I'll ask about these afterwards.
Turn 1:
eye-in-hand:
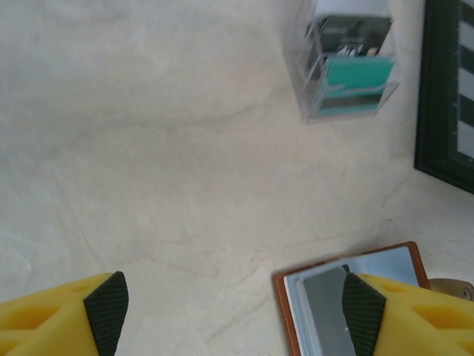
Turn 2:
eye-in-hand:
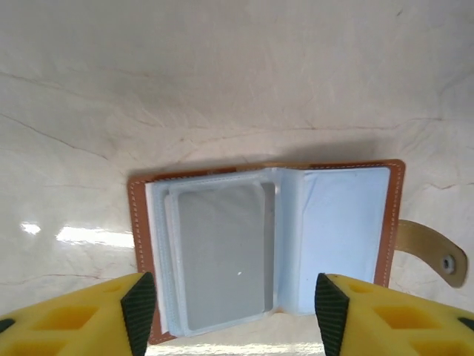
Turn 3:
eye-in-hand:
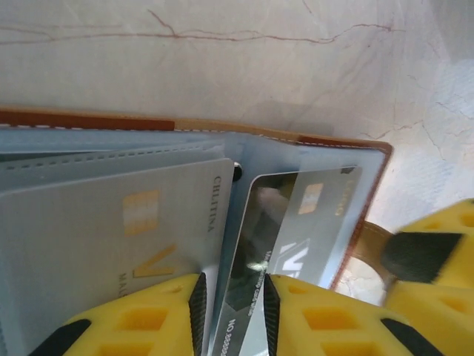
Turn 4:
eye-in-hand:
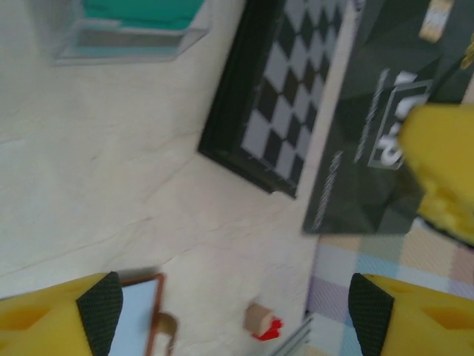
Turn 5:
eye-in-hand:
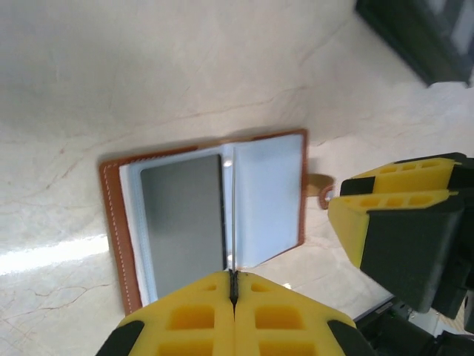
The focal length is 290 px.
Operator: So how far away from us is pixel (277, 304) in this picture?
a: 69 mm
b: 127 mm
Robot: a
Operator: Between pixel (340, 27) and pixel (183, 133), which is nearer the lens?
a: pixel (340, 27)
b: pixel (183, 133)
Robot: b
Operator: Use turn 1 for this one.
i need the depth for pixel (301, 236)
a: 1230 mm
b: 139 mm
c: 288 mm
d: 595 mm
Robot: c
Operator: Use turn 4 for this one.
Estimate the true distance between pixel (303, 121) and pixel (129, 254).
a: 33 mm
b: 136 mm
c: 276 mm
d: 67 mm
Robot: c
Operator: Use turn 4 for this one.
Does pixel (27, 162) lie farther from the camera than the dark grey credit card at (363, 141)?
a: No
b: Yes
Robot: b
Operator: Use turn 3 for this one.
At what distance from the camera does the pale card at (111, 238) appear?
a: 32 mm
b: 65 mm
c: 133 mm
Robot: b
